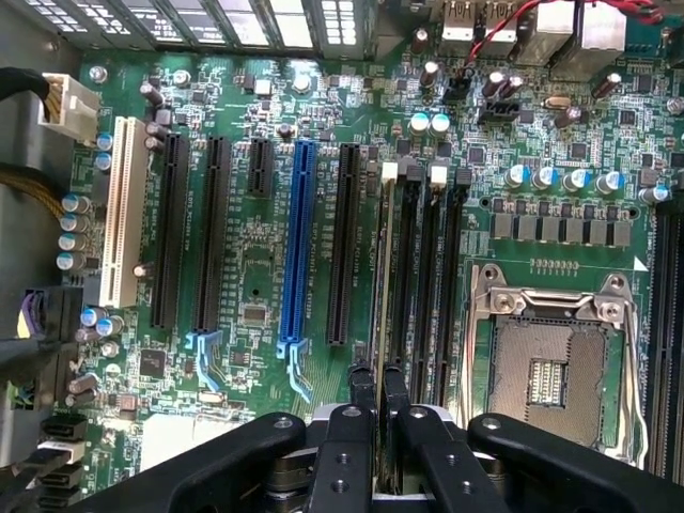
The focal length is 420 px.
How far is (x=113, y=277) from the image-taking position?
186 mm

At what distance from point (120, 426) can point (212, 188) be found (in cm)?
12.2

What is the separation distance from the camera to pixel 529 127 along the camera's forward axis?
19.2cm

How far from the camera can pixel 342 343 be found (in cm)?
18.7

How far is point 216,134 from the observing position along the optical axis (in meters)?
0.200

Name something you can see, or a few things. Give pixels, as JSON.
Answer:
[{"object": "ram", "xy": [379, 279]}]

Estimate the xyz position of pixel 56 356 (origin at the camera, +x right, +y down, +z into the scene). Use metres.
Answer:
(-0.128, 0.043, 0.186)

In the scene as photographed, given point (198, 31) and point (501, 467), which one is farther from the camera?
point (198, 31)

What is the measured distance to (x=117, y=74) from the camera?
20.3 centimetres

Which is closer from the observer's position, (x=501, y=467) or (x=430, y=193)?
(x=501, y=467)

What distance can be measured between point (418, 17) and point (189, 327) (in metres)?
0.176

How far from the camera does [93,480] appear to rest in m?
0.200

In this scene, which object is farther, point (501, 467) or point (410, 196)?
point (410, 196)

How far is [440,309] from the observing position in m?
0.190

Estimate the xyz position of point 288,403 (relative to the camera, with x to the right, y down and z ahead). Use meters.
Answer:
(-0.025, 0.066, 0.195)

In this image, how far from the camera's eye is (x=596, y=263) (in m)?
0.188

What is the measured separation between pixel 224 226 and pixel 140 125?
0.193 feet

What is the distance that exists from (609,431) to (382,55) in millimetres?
200
